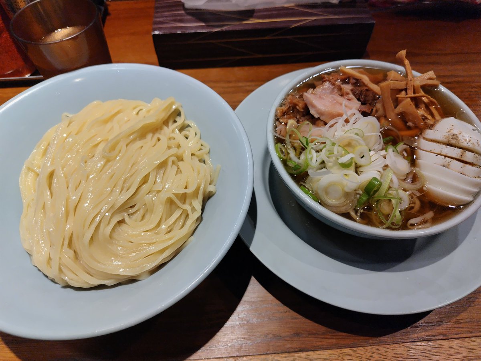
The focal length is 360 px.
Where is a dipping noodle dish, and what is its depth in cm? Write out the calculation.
Pixel: (115, 191)
Opposite edges: (33, 262), (194, 123)
Size in the image = sqrt((194 - 33)**2 + (262 - 123)**2) = 213 px
Actual size ~ 18.0 cm
Depth = focal length * actual size / size in the image = 360 * 18.0 / 213 = 30.4 cm
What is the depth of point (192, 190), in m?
0.295
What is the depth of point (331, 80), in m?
0.355
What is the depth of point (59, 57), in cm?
38.9
